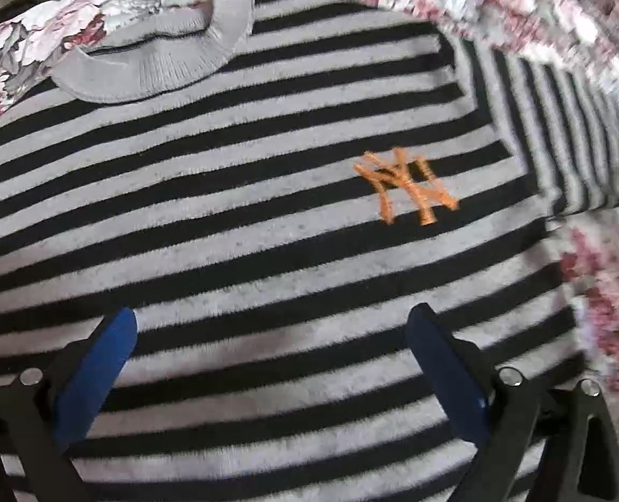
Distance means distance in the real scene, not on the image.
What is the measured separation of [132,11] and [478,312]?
331mm

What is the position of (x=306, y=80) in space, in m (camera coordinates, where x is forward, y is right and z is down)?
(0.189, 0.000, -0.107)

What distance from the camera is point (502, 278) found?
0.539 feet

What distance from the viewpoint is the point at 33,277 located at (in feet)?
0.461

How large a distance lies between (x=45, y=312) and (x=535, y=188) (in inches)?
12.13

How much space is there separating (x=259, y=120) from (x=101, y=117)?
0.345 ft

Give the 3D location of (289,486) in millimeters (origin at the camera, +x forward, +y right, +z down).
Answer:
(127, -6, 111)

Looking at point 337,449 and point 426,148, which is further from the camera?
point 426,148

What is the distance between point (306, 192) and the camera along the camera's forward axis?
6.73 inches

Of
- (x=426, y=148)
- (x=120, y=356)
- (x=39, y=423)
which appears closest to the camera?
(x=39, y=423)

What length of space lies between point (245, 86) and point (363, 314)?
0.150 meters

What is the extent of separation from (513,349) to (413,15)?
24.3 cm

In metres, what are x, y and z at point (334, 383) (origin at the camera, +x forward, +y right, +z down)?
(0.145, 0.012, 0.061)

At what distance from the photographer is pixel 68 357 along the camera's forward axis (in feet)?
0.220

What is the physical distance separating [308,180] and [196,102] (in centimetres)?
8.7

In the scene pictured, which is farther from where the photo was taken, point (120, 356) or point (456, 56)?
point (456, 56)

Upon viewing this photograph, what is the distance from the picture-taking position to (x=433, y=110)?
0.627ft

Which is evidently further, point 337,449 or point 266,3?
point 266,3

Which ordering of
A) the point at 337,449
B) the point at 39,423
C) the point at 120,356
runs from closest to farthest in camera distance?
the point at 39,423
the point at 120,356
the point at 337,449

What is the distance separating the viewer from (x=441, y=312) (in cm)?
15.7

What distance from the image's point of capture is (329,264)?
161 millimetres

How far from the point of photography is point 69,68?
0.163 metres

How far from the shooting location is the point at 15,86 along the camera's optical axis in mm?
170
